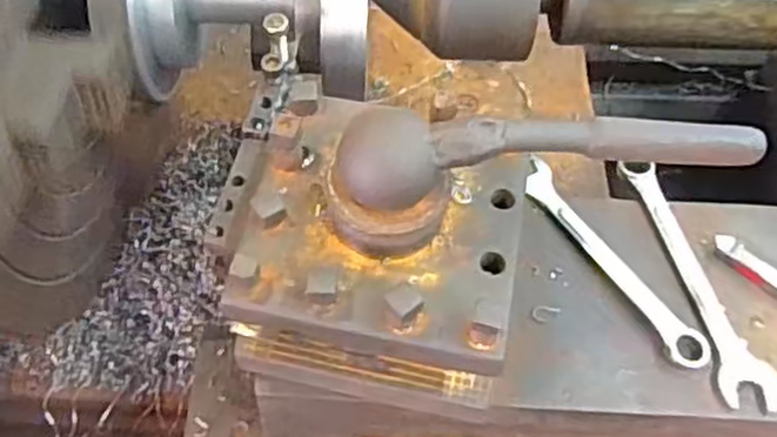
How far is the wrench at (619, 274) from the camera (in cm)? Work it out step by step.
Edge pixels: (527, 174), (704, 367)
Real size parallel to the image plane: about 15.6 cm
Size in pixels = sqrt((704 - 527)^2 + (367 - 174)^2) = 262 px
Focal length: about 820 px
Distance from the camera = focal length * real size / size in pixels = 820 * 15.6 / 262 = 48.8 cm
